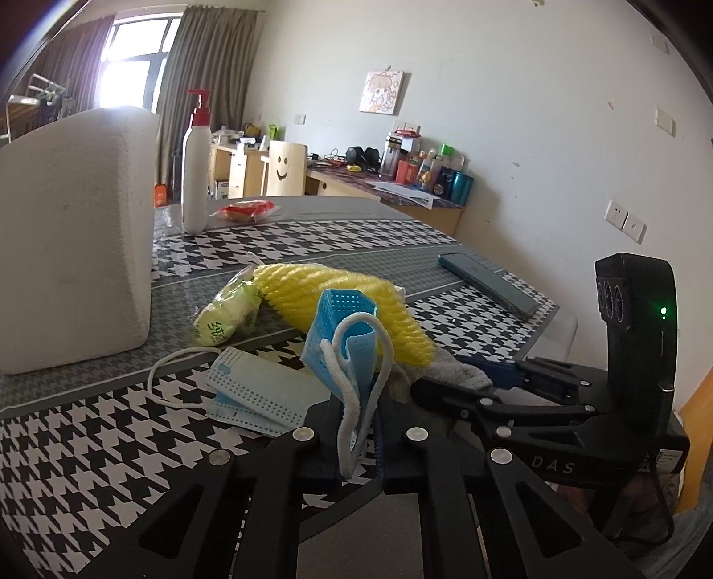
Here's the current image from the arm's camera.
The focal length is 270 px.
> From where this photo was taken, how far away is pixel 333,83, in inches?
58.0 inches
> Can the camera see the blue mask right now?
yes
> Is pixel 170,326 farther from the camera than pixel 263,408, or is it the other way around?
pixel 170,326
